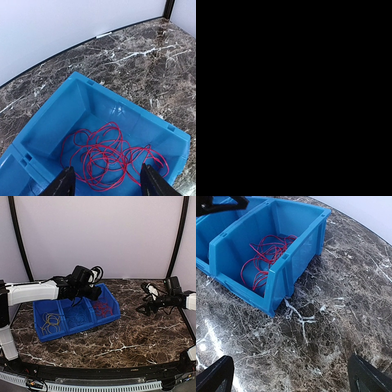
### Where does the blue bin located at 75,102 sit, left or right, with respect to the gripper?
In this image, the blue bin located at 75,102 sits on the gripper's left.

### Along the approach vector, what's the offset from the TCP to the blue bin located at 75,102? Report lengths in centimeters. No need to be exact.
The forward distance from the fingertips along the approach axis to the blue bin located at 75,102 is 16 cm.

